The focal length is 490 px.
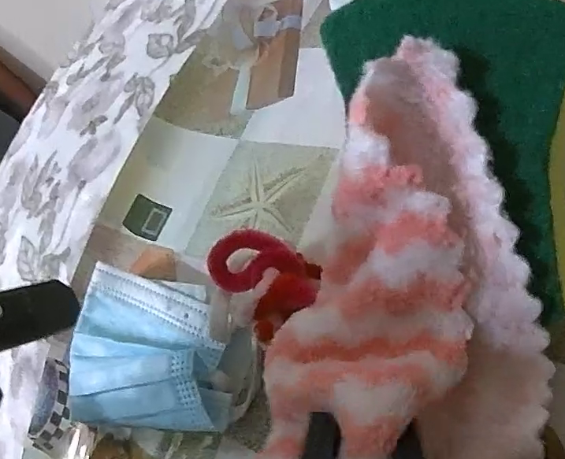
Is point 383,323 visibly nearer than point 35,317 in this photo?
Yes

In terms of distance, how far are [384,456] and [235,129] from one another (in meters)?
0.199

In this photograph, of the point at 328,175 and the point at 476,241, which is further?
the point at 328,175

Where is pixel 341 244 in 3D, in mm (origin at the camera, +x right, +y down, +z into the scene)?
(15, 4, 124)

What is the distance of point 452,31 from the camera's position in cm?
10.8

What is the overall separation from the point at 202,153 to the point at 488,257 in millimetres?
182

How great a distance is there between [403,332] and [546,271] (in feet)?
0.144

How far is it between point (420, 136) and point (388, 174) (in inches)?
0.50

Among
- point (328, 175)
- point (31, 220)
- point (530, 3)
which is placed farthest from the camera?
point (31, 220)

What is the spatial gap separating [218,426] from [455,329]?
0.108 metres

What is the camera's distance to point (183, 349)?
0.190 metres

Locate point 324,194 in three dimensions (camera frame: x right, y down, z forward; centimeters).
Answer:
(1.8, -1.5, 21.0)

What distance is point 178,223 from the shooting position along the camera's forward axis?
0.809 ft

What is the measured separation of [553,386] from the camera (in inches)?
5.04

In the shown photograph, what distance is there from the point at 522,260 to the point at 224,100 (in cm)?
20.3

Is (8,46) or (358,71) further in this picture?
(8,46)

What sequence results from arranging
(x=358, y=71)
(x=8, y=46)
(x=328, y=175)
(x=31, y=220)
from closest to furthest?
(x=358, y=71) → (x=328, y=175) → (x=31, y=220) → (x=8, y=46)

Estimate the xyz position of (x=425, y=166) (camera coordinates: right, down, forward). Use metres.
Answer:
(0.035, -0.016, 0.115)

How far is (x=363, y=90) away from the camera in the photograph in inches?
4.47

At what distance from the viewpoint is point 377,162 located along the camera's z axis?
114 mm

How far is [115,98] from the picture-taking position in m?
0.373

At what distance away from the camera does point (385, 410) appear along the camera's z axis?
0.098 meters

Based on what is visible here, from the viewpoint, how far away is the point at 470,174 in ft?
0.367
